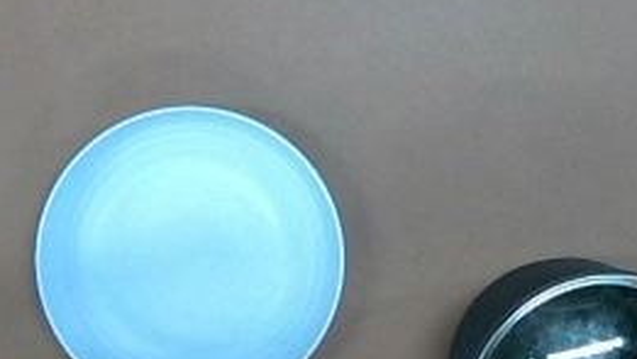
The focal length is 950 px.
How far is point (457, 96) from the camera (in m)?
0.63
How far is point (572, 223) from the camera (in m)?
0.64
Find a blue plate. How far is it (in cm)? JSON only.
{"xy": [186, 230], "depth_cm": 62.9}
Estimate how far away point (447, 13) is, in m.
0.62
